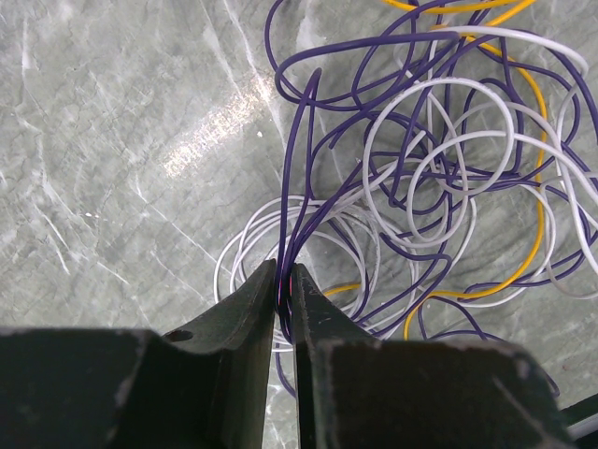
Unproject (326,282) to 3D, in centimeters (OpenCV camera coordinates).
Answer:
(1.6, 3.0, 20.2)

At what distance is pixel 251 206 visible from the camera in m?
0.19

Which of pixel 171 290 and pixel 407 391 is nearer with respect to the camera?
pixel 407 391

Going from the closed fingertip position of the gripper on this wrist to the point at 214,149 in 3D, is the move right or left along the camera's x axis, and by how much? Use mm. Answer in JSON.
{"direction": "left", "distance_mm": 35}

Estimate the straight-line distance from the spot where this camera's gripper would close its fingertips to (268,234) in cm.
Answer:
4.7

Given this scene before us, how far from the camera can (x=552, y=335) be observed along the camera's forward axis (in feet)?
0.69

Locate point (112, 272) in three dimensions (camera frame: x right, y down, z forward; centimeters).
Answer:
(-10.4, 2.6, 20.4)

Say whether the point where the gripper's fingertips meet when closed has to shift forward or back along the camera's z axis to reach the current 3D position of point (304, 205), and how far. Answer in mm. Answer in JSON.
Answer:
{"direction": "forward", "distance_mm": 37}

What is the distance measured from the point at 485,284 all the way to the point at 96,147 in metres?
0.22

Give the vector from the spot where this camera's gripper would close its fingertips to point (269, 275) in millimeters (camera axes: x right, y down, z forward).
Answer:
(-4, 0, -15)

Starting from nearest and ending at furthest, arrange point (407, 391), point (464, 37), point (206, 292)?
point (407, 391)
point (464, 37)
point (206, 292)

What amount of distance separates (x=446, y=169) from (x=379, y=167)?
3.1 cm

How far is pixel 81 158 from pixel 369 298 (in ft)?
0.55

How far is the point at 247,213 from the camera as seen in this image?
0.19 metres

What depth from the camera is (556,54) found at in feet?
0.52

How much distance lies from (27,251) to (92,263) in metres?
0.04

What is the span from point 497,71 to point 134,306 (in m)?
0.22

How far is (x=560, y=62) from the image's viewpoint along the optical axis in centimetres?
16.3

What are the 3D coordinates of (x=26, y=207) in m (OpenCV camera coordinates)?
(-0.145, -0.010, 0.193)

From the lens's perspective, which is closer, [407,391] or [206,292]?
[407,391]

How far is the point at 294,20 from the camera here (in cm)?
16.1

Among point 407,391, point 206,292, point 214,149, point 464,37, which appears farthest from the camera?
point 206,292

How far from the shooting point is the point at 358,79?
6.59 inches

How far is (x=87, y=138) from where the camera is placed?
0.18 metres

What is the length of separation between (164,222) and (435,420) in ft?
0.60

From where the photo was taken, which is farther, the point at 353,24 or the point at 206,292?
the point at 206,292

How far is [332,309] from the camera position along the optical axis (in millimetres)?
95
